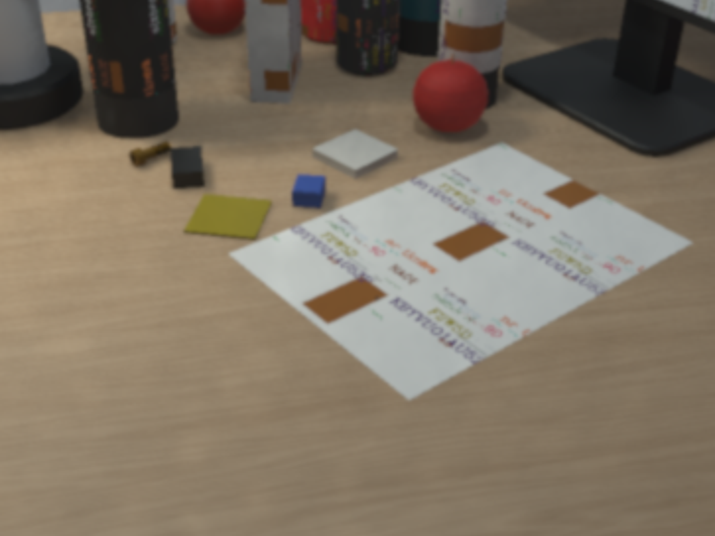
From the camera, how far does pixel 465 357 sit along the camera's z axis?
26.86 inches

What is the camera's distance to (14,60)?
3.065 ft

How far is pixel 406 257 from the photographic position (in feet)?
2.558

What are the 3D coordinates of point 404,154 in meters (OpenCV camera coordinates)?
(0.043, -0.102, 0.914)

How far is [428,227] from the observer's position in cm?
81.5

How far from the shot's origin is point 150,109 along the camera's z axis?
920 millimetres

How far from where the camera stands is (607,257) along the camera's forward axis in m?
0.783

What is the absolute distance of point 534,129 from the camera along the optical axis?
959 mm

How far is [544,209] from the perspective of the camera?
839 millimetres

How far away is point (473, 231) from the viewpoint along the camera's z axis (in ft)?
2.660
